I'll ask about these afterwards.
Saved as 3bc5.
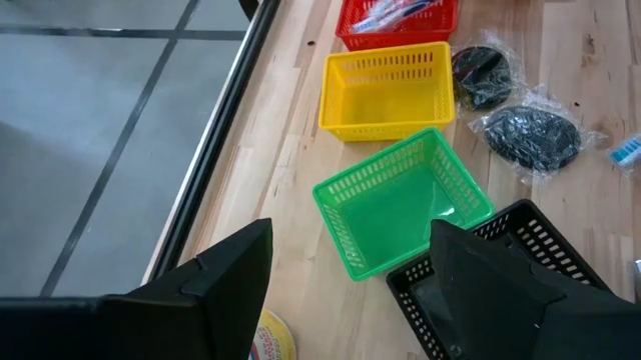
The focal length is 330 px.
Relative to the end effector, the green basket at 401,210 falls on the right.
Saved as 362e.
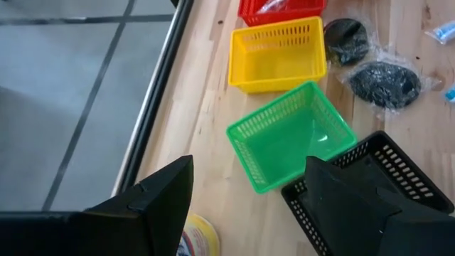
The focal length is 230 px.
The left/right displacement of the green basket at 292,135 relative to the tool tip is 4 inches right.
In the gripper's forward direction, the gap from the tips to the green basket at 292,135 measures 10 inches.
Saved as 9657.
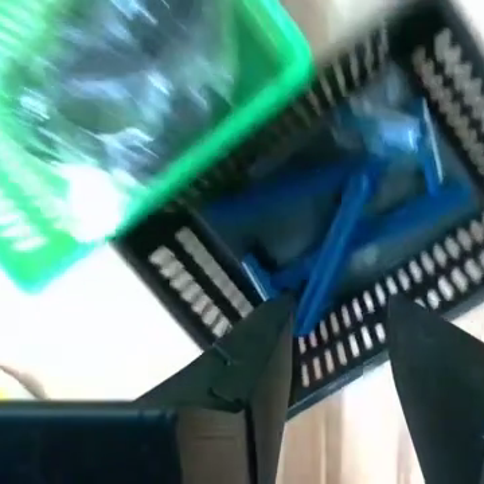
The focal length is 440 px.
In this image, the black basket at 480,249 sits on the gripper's right.
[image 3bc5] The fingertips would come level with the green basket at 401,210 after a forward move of 10 inches.
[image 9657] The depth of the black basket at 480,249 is 7 inches.
